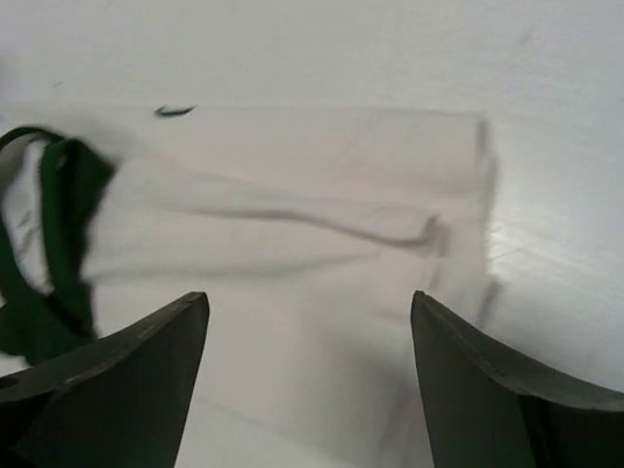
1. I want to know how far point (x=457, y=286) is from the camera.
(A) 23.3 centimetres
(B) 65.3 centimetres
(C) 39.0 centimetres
A
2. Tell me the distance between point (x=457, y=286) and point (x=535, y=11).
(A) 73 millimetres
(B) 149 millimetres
B
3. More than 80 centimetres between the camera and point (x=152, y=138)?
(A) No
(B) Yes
A
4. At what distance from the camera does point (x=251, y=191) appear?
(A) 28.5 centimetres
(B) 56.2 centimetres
A
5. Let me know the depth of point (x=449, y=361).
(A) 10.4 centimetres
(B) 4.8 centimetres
A
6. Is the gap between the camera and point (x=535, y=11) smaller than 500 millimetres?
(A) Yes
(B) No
A
